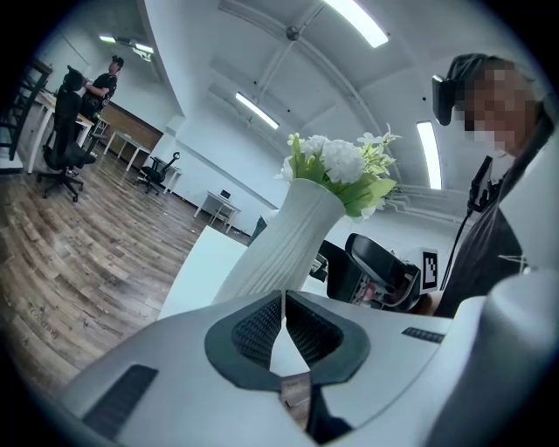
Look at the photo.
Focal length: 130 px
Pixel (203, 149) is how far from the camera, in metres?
3.384 m
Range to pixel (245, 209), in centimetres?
436.3 cm
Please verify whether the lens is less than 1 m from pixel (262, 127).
no
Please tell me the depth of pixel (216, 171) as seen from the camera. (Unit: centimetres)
373.1 cm
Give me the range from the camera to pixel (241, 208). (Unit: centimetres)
430.5 cm
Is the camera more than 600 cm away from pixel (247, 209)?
no
